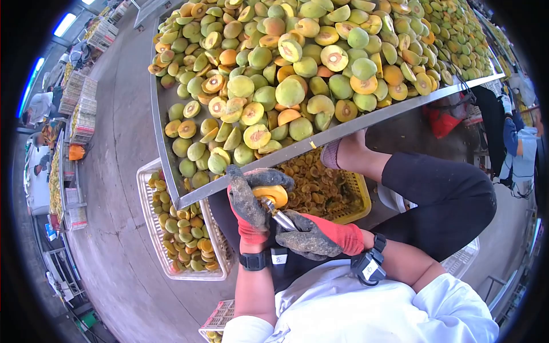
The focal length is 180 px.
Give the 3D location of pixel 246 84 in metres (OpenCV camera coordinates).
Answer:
(-0.070, -0.195, 0.322)

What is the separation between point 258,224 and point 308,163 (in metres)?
0.457

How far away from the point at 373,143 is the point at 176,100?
2.824 ft

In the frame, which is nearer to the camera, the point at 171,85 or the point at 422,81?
the point at 422,81

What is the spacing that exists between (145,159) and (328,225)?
119.6 centimetres

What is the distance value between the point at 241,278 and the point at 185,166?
0.317m

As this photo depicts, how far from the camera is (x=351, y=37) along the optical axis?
9.66 inches

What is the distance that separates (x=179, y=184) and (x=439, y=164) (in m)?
0.618

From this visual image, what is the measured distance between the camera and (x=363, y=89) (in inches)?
12.53

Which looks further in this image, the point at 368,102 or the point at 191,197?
the point at 191,197

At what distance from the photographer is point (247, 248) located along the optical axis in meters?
0.295

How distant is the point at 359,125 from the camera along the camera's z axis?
1.125 ft

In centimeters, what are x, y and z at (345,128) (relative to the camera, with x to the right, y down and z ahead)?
(14.0, -10.7, 34.7)

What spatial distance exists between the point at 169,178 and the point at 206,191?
0.123 m

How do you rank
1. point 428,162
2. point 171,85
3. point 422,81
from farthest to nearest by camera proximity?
point 171,85 > point 422,81 > point 428,162

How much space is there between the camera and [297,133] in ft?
1.196

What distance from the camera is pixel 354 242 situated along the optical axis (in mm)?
257

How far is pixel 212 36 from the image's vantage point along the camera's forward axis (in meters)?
0.350

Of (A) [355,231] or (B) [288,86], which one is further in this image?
(B) [288,86]

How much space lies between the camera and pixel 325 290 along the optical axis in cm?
28.1

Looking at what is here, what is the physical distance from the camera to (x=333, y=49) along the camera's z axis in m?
0.277

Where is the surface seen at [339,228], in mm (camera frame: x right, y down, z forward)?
(97, 81, 269)

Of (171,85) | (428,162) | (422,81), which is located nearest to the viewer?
(428,162)
